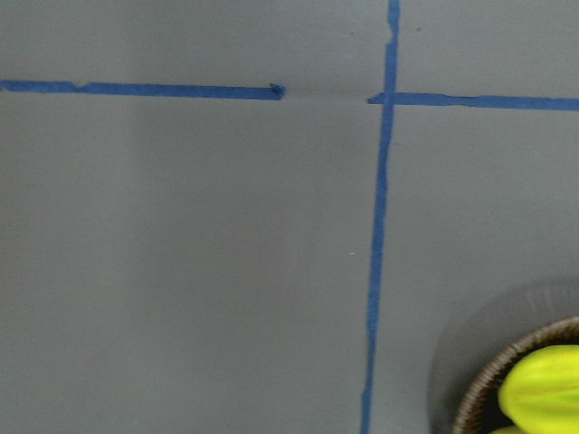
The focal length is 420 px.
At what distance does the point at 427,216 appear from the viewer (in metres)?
0.353

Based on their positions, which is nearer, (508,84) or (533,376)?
(533,376)

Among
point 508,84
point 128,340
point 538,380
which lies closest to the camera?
point 538,380

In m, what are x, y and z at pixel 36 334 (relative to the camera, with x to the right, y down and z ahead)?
(-0.227, 0.107, 0.372)

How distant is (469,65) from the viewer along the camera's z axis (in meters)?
0.346

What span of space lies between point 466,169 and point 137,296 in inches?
11.88

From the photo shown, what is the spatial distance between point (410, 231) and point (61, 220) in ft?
0.994

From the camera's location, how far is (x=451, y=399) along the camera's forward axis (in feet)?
1.175

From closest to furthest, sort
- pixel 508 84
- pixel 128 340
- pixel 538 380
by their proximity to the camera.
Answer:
pixel 538 380
pixel 508 84
pixel 128 340

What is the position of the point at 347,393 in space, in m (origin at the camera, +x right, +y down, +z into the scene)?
(0.050, 0.154, 0.362)

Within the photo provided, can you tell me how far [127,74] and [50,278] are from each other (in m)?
0.191

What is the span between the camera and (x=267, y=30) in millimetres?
352

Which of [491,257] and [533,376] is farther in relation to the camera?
[491,257]

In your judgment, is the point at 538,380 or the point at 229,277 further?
the point at 229,277

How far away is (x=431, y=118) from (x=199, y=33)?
0.684 feet

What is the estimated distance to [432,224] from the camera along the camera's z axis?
1.158ft

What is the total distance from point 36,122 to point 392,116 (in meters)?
0.306

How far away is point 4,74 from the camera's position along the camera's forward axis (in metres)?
0.362

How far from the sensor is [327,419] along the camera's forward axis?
36.4cm

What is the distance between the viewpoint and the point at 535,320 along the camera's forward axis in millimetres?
353

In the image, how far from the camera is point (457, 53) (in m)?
0.346

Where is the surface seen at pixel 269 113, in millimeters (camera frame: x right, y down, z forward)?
(-18, -87, 355)

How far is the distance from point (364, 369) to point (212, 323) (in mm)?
138
